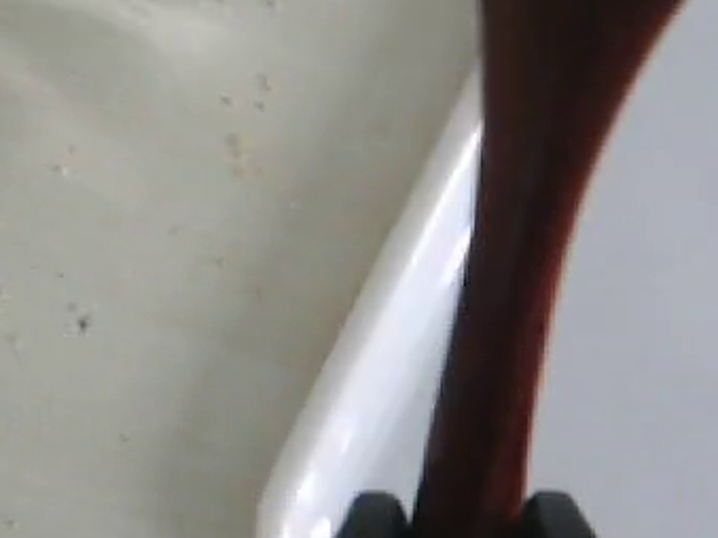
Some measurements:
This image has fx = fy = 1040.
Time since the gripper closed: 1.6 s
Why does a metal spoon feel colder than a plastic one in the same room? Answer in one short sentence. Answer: Metal conducts heat away from your hand faster than plastic does.
Report the depth value at the surface at x=689, y=183. Answer: The surface at x=689, y=183 sits about 216 millimeters away.
Let me know the depth of the surface at x=657, y=132. Answer: 218 millimeters, roughly.
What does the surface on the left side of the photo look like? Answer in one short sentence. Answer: It is a pale, greyish surface with small crumbs or specks scattered on it.
Find the depth of the wooden spoon at x=534, y=149. Answer: Looks like 87 millimeters.
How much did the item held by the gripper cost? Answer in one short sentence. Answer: I can't tell its price from the photo.
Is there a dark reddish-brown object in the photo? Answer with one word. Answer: Yes
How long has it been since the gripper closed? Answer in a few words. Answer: 1.6 s
